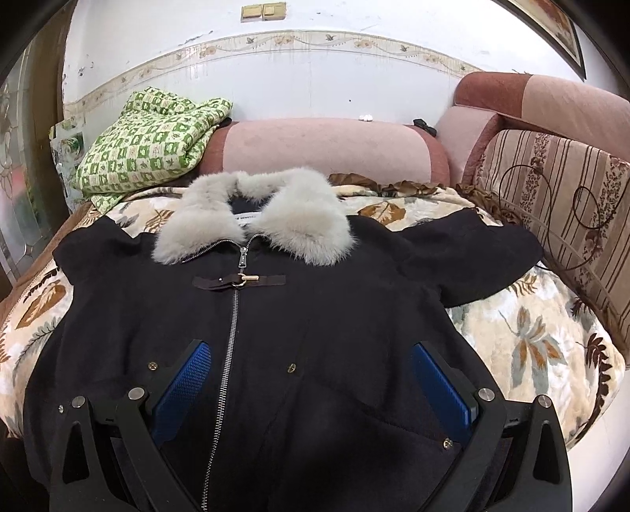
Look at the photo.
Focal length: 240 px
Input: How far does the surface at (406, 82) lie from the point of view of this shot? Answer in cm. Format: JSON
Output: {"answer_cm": 69.4}
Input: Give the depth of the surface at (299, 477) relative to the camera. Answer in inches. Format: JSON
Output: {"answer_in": 4.5}
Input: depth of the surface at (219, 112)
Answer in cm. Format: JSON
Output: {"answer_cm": 63.7}
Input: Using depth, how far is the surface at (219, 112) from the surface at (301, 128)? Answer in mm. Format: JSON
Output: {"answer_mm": 300}
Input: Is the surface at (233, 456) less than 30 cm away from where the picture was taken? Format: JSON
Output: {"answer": true}
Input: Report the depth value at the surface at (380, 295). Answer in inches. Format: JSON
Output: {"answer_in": 10.6}
